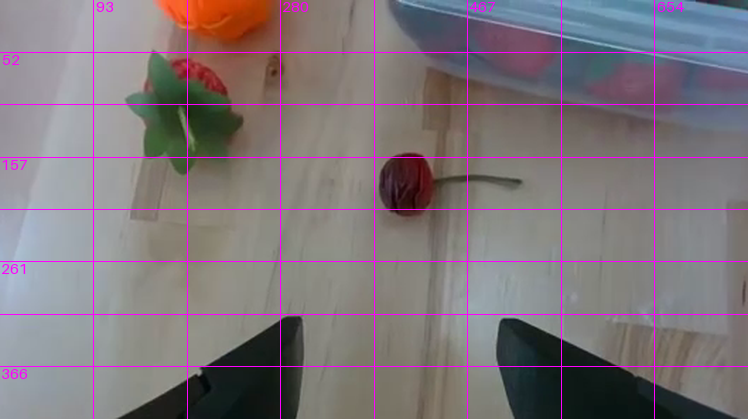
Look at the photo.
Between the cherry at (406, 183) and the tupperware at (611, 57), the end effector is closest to the cherry.
